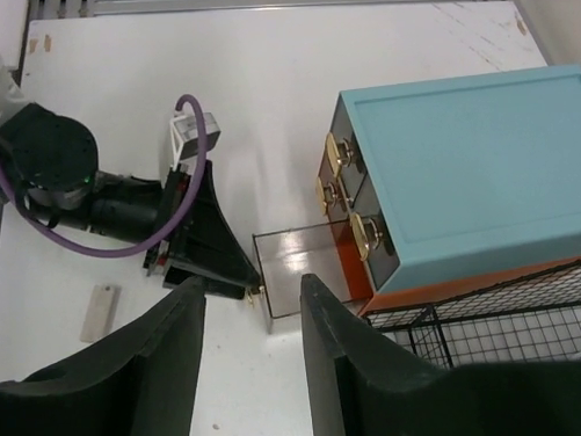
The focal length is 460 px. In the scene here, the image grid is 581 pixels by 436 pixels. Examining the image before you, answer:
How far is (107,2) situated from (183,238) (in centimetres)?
45.9

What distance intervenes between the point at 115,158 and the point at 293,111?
0.218 metres

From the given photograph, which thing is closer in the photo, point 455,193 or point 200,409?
point 455,193

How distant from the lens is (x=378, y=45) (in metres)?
0.631

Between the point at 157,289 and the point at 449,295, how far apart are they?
27.4 cm

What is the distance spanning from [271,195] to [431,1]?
1.374 feet

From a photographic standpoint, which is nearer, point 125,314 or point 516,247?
point 516,247

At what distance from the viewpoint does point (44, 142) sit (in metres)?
0.314

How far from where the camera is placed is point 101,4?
645 mm

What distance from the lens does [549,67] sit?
0.424 meters

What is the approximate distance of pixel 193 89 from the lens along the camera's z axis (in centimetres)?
56.5

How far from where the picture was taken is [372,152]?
36.5 centimetres

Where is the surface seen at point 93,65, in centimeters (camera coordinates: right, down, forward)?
(-25.0, -19.3, 57.0)

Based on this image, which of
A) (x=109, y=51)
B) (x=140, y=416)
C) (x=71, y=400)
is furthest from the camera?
(x=109, y=51)

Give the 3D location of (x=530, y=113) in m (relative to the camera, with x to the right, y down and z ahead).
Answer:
(0.204, -0.089, 0.399)

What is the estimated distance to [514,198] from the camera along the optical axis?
1.172 ft

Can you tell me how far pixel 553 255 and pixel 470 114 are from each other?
0.439 ft

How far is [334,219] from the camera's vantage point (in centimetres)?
47.5

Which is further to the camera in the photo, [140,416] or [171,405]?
[171,405]

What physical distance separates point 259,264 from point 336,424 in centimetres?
38.3

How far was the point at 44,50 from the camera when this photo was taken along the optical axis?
57.5 centimetres

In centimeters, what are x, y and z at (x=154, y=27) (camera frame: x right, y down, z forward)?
(-18.3, -25.6, 61.0)

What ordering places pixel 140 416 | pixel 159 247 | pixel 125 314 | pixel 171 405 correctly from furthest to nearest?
pixel 125 314
pixel 159 247
pixel 171 405
pixel 140 416
